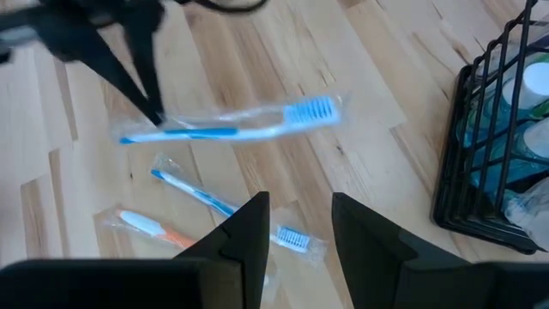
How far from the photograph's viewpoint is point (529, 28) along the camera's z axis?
0.627 feet

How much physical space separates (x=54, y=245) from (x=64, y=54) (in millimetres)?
247

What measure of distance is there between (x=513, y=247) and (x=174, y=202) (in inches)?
12.37

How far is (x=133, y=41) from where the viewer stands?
183 mm

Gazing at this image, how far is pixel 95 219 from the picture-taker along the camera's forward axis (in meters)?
0.311

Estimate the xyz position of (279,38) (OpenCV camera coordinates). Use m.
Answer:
(0.005, -0.138, 0.326)

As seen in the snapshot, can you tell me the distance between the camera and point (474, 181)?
0.744 feet

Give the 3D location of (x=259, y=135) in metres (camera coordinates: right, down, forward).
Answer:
(-0.016, -0.022, 0.301)

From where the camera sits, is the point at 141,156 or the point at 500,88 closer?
the point at 500,88

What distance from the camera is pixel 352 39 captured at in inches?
12.16

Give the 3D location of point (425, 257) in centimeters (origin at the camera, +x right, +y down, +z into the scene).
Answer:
(3.2, 2.2, 5.9)

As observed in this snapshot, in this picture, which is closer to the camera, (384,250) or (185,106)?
(384,250)

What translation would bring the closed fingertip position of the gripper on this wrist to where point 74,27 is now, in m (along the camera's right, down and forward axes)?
(-0.129, -0.094, 0.054)

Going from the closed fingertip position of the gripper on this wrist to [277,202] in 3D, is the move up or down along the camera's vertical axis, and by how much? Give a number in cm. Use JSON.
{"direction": "down", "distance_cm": 2.9}

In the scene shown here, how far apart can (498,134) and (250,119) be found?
217 mm

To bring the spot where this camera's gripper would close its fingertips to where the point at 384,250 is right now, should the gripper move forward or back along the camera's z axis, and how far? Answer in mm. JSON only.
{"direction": "back", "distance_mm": 46}

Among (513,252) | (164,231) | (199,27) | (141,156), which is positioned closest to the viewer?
(513,252)

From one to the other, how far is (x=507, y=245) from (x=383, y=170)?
0.114m

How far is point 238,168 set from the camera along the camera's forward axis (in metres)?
0.296

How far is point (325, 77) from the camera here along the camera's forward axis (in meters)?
0.304

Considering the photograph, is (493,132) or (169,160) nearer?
(493,132)

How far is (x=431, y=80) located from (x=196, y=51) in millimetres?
267

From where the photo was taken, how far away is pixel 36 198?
1.087ft

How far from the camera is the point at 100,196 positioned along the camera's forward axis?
317 mm

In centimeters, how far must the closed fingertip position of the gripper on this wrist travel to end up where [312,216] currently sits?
16.9

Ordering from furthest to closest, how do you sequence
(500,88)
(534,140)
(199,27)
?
1. (199,27)
2. (500,88)
3. (534,140)

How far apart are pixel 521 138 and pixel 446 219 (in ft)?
0.279
